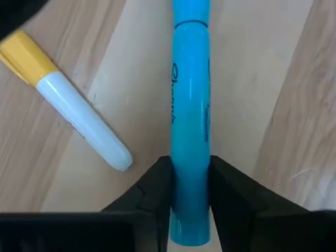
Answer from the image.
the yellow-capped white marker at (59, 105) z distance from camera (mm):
88
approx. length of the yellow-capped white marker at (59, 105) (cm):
7
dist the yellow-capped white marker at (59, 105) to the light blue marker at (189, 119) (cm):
5
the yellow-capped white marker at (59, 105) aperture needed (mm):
11
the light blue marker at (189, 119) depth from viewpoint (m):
0.09
